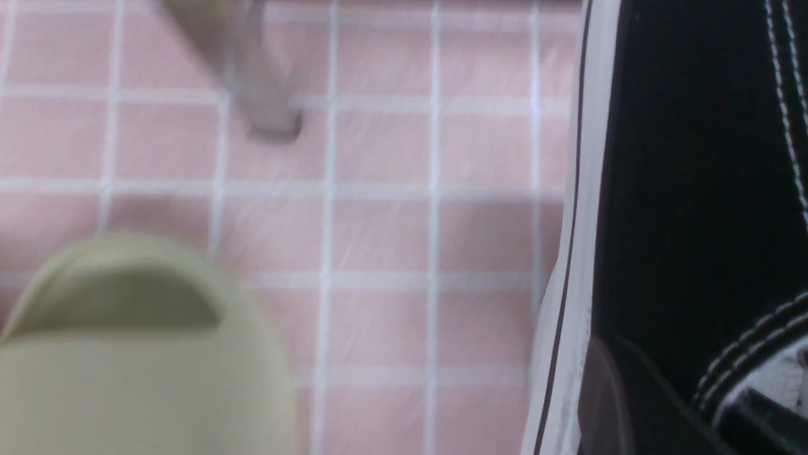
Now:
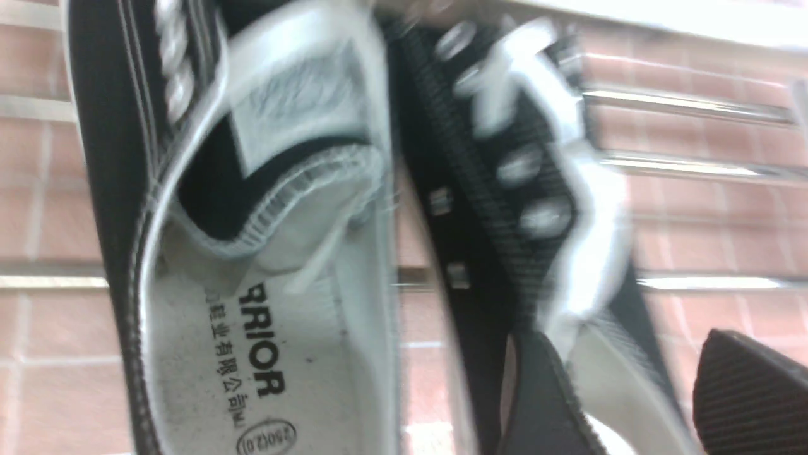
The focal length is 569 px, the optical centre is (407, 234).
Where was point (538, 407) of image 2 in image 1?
on the gripper
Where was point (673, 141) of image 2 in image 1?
out of view
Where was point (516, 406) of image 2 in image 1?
on the gripper
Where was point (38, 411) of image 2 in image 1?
[348, 158]
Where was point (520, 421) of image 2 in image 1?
on the gripper
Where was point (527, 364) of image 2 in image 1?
on the gripper
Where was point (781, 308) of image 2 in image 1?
out of view
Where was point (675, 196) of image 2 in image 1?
out of view
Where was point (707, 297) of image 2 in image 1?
out of view
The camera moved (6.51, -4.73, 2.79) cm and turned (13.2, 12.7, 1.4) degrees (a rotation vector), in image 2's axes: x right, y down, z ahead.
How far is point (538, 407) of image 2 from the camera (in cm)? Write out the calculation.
In image 1: it moves with the camera, so can't triangulate
Depth by eye ≈ 8.8 cm
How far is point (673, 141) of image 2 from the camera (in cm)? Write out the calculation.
In image 1: out of view, so can't triangulate
Depth by eye ≈ 39.6 cm
